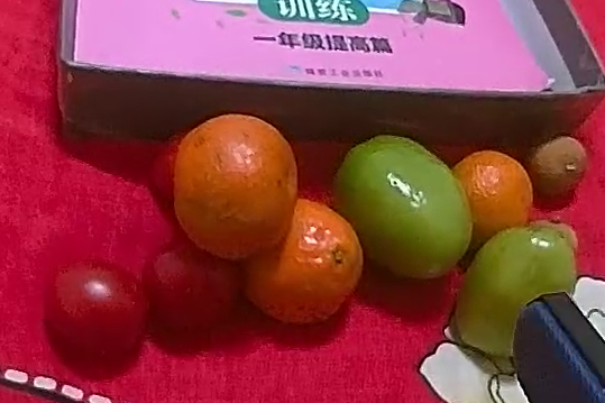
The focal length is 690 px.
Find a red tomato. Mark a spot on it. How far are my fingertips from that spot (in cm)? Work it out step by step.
Where the fingertips would meet: at (233, 279), depth ≈ 13.1 cm
Red tomato: at (94, 305), depth ≈ 19.1 cm
Forward = object depth - fingertip depth = 19.1 - 13.1 = 6.0 cm
Right of the fingertips ≈ -4.0 cm
Down from the fingertips ≈ 2.5 cm
Straight-line distance = √(forward² + right² + down²) = √(6.0² + (-4.0)² + 2.5²) = 7.6 cm
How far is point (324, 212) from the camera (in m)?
0.22
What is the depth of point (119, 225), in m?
0.23
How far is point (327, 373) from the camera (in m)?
0.21
